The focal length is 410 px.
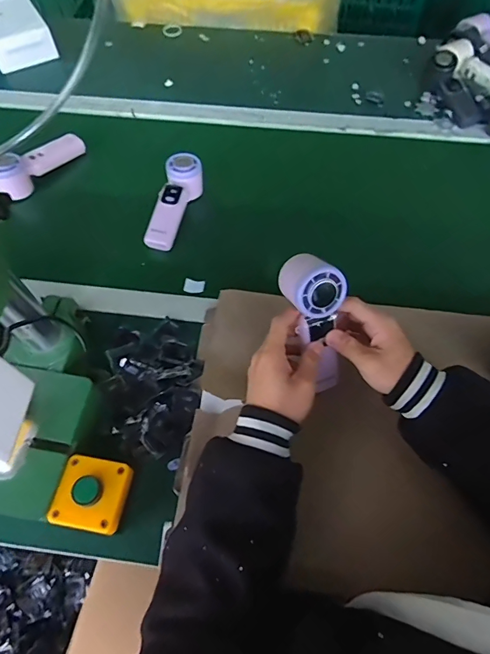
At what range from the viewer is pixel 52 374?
0.47m

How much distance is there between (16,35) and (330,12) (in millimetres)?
682

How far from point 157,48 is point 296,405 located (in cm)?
86.9

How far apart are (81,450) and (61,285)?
0.26 metres

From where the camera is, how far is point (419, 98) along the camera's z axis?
822 millimetres

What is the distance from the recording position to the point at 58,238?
0.69 m

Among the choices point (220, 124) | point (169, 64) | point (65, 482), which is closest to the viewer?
point (65, 482)

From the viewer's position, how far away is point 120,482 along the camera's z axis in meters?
0.43

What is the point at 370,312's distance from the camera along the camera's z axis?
17.47 inches

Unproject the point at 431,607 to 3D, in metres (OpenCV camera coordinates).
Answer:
(0.146, 0.220, 0.320)

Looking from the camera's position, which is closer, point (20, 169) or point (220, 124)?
point (20, 169)

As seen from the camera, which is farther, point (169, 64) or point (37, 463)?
point (169, 64)

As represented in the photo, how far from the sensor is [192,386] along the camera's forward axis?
0.52m

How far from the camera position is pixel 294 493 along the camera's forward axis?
40.6 centimetres

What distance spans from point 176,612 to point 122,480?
0.438ft

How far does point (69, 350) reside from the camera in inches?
19.44

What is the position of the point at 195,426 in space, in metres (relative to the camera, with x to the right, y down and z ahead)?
(-0.059, 0.119, 0.490)

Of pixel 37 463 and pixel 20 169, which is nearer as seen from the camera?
pixel 37 463

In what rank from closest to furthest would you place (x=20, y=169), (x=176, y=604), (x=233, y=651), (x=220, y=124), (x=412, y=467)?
1. (x=233, y=651)
2. (x=176, y=604)
3. (x=412, y=467)
4. (x=20, y=169)
5. (x=220, y=124)

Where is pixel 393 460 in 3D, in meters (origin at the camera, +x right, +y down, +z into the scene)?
(0.180, 0.162, 0.496)

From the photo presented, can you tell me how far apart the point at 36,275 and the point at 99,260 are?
9.8 centimetres

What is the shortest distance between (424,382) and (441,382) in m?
0.02

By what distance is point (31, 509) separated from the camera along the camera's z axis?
0.42 meters
